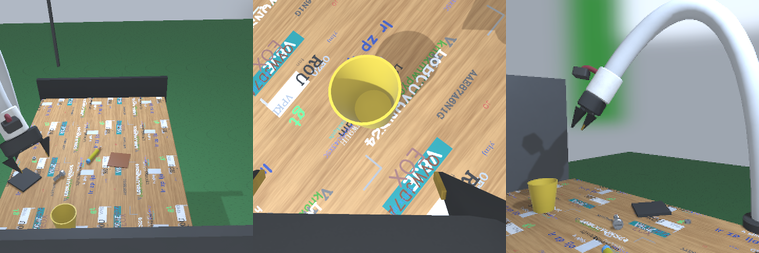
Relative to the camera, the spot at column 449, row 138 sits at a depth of 35 cm.
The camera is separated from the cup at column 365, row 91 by 37 cm.
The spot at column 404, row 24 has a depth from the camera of 39 cm.
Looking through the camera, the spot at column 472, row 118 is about 35 cm away.
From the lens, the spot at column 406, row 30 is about 38 cm away.
